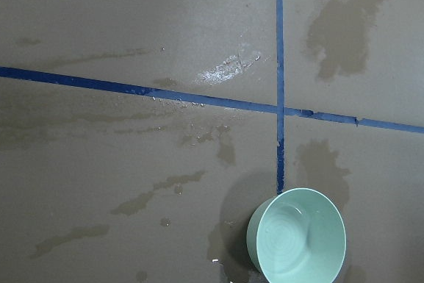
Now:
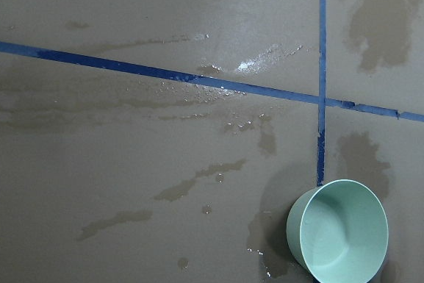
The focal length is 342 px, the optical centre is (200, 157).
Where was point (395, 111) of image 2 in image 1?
[354, 118]
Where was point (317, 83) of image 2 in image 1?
[275, 93]
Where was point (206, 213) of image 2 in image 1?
[165, 225]
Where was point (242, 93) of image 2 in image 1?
[200, 105]
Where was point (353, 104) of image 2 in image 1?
[311, 112]
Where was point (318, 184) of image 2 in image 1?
[278, 192]
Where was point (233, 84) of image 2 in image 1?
[190, 96]
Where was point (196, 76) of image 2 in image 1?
[153, 89]
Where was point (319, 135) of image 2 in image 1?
[278, 144]
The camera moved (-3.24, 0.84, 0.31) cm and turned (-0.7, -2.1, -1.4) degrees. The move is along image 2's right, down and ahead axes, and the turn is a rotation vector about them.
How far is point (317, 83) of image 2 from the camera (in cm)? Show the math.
Same point in image 1: (275, 93)
Lens distortion: small
With the camera's turn undone = (275, 93) rotated by (0.7, 2.1, 1.4) degrees = (290, 90)
Parallax in x = 290 − 317 = -27 px
Pixels from centre = 290 − 200 = 90 px
Depth = (focal length × move right − pixels from centre × move ahead) / parallax = (342 × (-3.24) − 90 × 0.31) / (-27) = (-1108.08 − 27.9) / (-27) = -1135.98 / (-27) = 42.1 cm
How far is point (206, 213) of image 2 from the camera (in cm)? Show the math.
Same point in image 1: (165, 225)
Lens distortion: small
With the camera's turn undone = (165, 225) rotated by (0.7, 2.1, 1.4) degrees = (176, 220)
Parallax in x = 176 − 206 = -30 px
Pixels from centre = 176 − 200 = -24 px
Depth = (focal length × move right − pixels from centre × move ahead) / parallax = (342 × (-3.24) − (-24) × 0.31) / (-30) = (-1108.08 − (-7.44)) / (-30) = -1100.64 / (-30) = 36.7 cm
